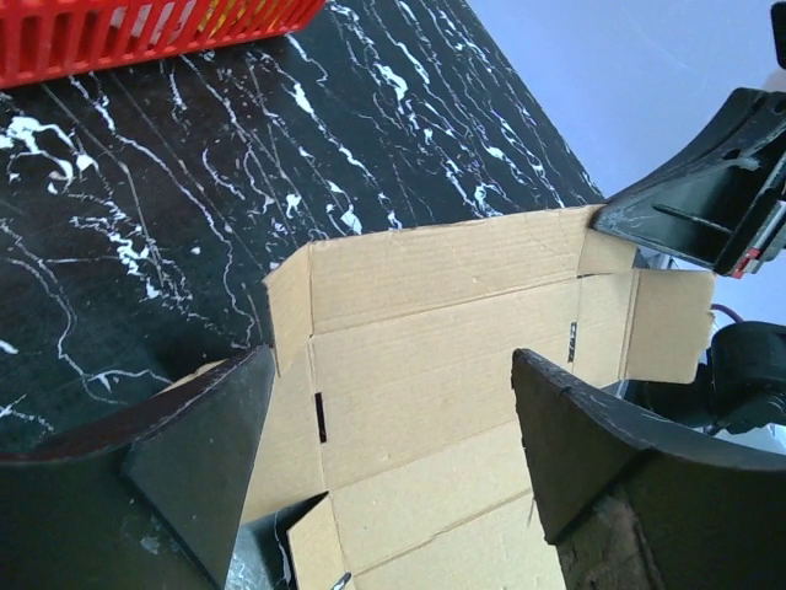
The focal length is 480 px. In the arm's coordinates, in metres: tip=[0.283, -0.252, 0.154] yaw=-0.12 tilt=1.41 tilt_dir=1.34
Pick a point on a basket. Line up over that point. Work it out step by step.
Basket: at (50, 37)
Going straight down, the gripper lands at: (233, 443)
Error right in the image: about -0.136 m
Error up in the image: about 0.160 m
Image right, in the arm's axes = (cos(yaw), sin(yaw)) = (cos(-0.12), sin(-0.12)) = (0.993, -0.120)
Image up, in the arm's axes = (-sin(yaw), cos(yaw)) = (0.120, 0.993)
Move = error right * image right + error up * image up = -0.136 * (0.993, -0.120) + 0.160 * (0.120, 0.993) = (-0.116, 0.175) m
Target = tip + move = (0.283, -0.252) + (-0.116, 0.175) = (0.167, -0.077) m
Distance to move = sqrt((-0.116)^2 + 0.175^2) = 0.210 m
Lined up before moving (within 0.02 m)? 0.210 >= 0.02, so no
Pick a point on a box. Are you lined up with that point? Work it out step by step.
Box: at (399, 326)
Going straight down, the gripper lands at: (233, 443)
Error right in the image: about 0.051 m
Error up in the image: about 0.053 m
Image right, in the arm's axes = (cos(yaw), sin(yaw)) = (cos(-0.12), sin(-0.12)) = (0.993, -0.120)
Image up, in the arm's axes = (-sin(yaw), cos(yaw)) = (0.120, 0.993)
Move = error right * image right + error up * image up = 0.051 * (0.993, -0.120) + 0.053 * (0.120, 0.993) = (0.057, 0.047) m
Target = tip + move = (0.283, -0.252) + (0.057, 0.047) = (0.340, -0.205) m
Distance to move = sqrt(0.057^2 + 0.047^2) = 0.074 m
Lined up (within 0.02 m)? 0.074 >= 0.02, so no
